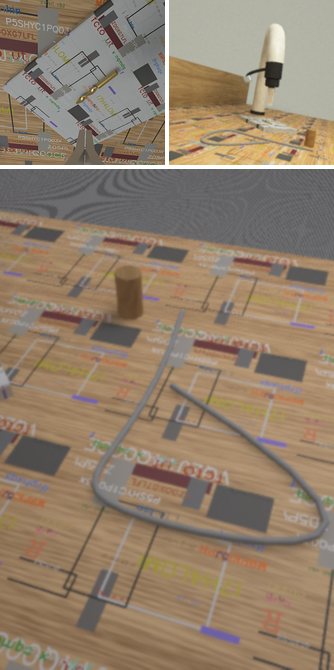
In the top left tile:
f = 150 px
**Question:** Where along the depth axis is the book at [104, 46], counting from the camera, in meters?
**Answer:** Around 0.162 m.

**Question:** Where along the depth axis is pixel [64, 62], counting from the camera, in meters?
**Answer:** Around 0.172 m.

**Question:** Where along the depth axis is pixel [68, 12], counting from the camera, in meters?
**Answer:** Around 0.160 m.

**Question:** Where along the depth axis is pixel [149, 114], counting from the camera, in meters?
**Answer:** Around 0.210 m.

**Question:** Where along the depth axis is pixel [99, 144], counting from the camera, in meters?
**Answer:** Around 0.273 m.

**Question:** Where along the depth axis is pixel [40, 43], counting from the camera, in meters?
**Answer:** Around 0.179 m.

